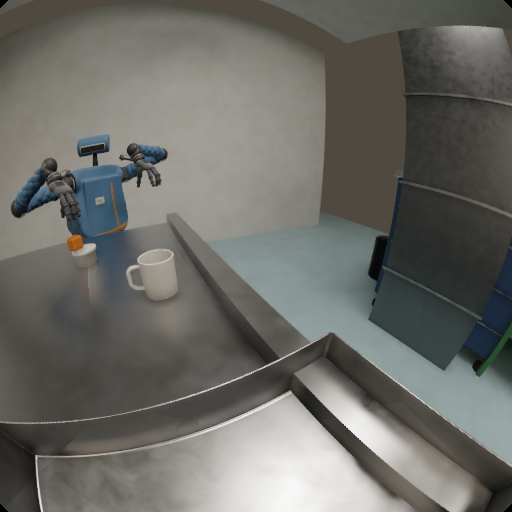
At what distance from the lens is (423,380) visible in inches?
41.69

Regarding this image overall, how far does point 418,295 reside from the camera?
1304mm

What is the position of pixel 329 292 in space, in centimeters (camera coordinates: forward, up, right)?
(222.8, -39.8, 80.2)

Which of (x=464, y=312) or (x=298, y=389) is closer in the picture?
(x=298, y=389)

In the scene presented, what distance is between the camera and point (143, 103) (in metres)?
2.193

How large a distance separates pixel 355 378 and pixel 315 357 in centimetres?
6.5

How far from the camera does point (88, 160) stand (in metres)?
2.111

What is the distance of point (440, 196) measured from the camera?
103.2cm

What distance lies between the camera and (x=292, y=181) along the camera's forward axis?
13.093ft

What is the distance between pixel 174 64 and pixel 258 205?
285.4 centimetres

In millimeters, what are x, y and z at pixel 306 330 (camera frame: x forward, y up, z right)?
(1695, -625, 424)

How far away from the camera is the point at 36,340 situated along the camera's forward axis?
0.275 metres

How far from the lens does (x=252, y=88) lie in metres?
2.862

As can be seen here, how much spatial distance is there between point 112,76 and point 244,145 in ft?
7.997

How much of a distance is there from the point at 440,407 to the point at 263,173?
392.5cm

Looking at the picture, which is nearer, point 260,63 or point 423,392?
point 423,392

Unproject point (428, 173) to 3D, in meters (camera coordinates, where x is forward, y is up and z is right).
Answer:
(1.067, 0.569, 1.191)

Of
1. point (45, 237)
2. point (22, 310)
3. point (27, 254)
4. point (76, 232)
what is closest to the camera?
point (22, 310)

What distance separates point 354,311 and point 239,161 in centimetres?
281.5

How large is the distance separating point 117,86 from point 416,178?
3634 millimetres

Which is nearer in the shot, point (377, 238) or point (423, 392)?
point (423, 392)

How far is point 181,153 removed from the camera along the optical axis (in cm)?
279.4

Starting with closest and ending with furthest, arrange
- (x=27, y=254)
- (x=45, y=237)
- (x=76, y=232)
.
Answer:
1. (x=27, y=254)
2. (x=76, y=232)
3. (x=45, y=237)
